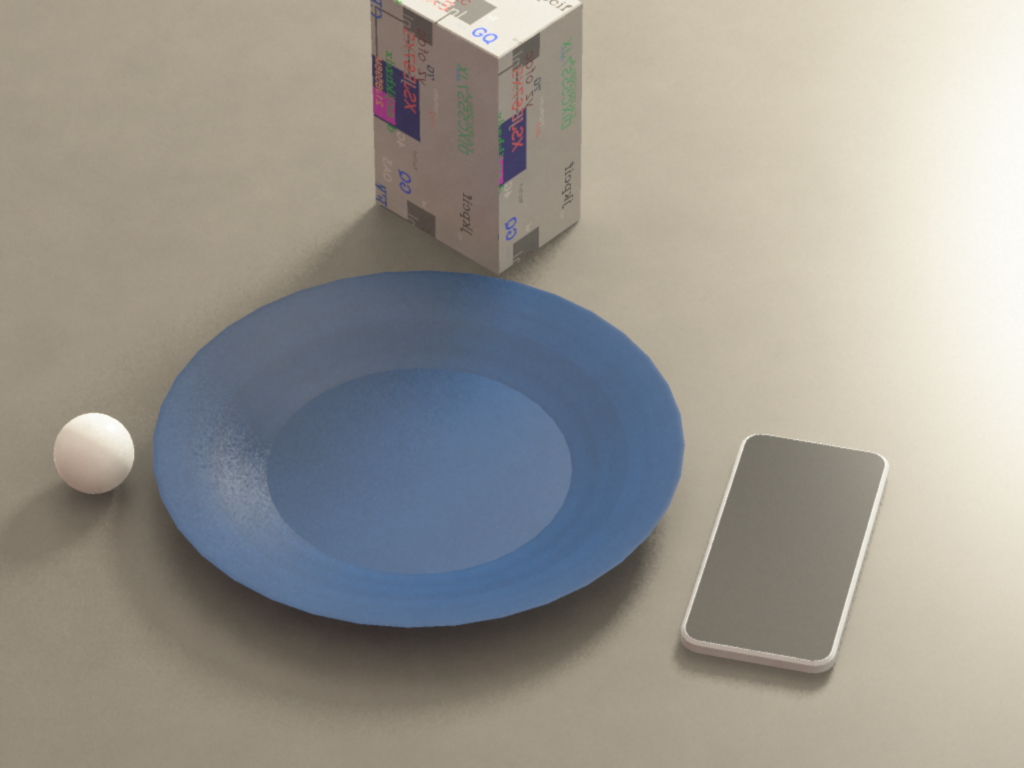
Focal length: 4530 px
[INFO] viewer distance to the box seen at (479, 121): 2.33 metres
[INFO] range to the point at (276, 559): 2.20 metres
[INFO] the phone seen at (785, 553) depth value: 2.21 metres
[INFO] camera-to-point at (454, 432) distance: 2.29 metres
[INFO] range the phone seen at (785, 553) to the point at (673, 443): 0.09 metres
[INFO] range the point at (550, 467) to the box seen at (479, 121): 0.19 metres
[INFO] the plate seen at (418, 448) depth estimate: 2.28 metres
